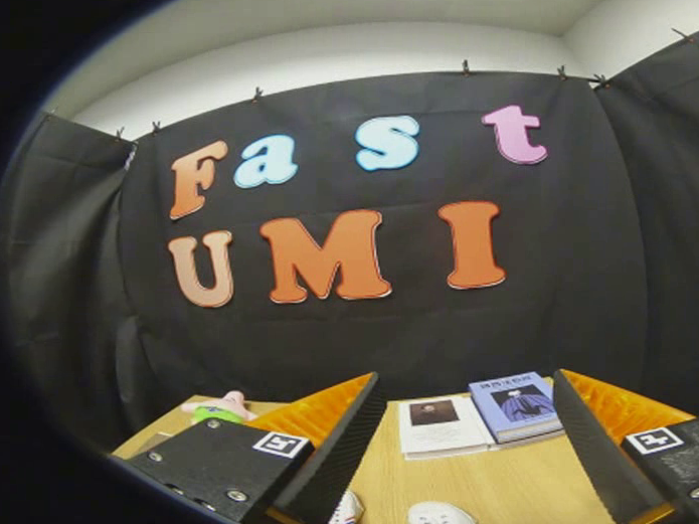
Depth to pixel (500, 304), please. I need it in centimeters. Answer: Roughly 67.9 cm
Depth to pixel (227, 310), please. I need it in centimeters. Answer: Roughly 84.0 cm
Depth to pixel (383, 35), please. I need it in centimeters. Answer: Roughly 137.4 cm
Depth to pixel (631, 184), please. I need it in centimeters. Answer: Roughly 54.8 cm
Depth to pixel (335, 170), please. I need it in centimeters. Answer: Roughly 80.7 cm
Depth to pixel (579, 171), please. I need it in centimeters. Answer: Roughly 63.6 cm
